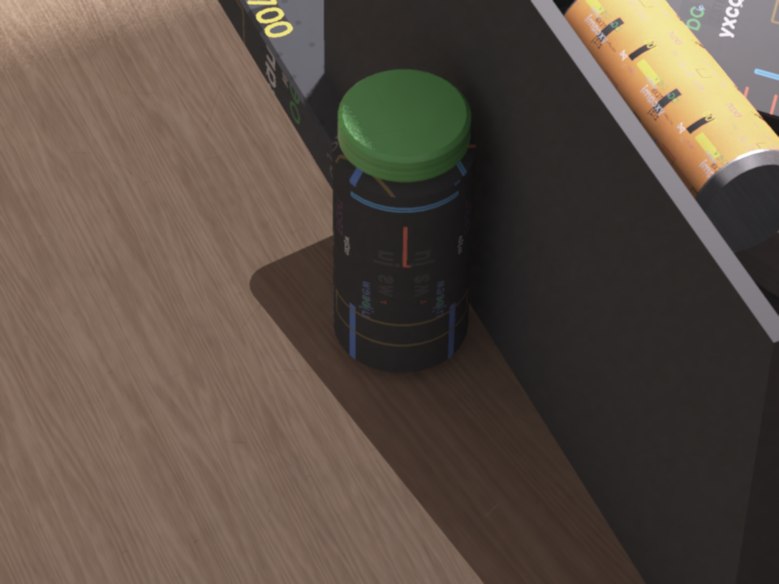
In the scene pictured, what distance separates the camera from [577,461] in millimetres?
1297

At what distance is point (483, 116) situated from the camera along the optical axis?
127.3 centimetres

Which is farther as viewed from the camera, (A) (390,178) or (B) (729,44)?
(B) (729,44)

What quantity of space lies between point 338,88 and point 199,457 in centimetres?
102.8

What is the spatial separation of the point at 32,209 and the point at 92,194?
5.4cm

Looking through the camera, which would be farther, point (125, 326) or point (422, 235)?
point (125, 326)

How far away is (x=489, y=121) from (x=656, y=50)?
0.076 metres

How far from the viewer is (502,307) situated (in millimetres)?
1327

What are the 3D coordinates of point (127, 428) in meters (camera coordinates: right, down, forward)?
(-0.214, 0.112, 2.467)

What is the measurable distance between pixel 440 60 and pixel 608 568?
0.230m

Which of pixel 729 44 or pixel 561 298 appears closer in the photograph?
pixel 561 298

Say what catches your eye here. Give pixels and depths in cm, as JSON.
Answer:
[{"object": "jar", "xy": [402, 220], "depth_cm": 126.0}]

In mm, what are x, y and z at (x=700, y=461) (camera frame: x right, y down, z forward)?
(120, 65, 1163)

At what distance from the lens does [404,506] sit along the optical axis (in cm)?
241.6

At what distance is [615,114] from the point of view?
1.138 metres

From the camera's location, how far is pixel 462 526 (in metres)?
1.284

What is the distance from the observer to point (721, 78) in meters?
1.260

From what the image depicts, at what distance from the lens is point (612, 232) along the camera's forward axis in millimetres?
1175
